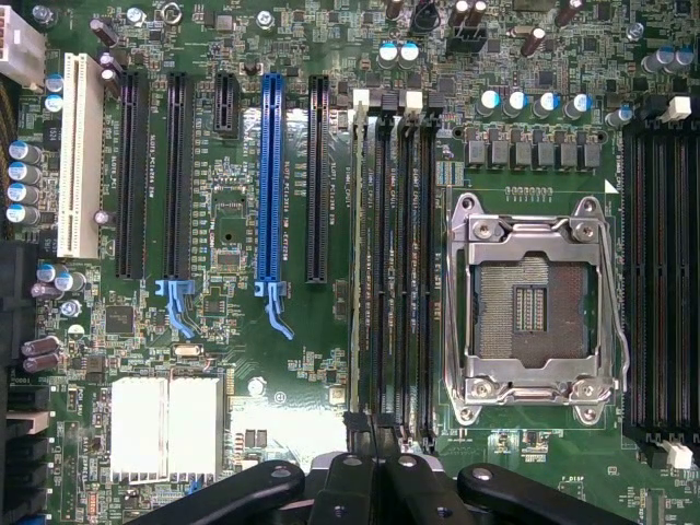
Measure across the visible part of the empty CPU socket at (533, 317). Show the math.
True span ~ 8.3 cm
Edge pixels: (532, 404), (536, 216)
Span in pixels = sqrt((536 - 532)**2 + (404 - 216)**2) = 188 px
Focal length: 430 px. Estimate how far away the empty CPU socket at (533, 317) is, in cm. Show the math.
Distance from the camera = focal length * true span / span in pixels = 430 * 8.3 / 188 = 19.0 cm
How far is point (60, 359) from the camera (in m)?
0.19
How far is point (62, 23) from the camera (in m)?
0.19
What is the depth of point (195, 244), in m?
0.19
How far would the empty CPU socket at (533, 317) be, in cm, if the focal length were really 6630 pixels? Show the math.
Distance from the camera = focal length * true span / span in pixels = 6630 * 8.3 / 188 = 292.7 cm
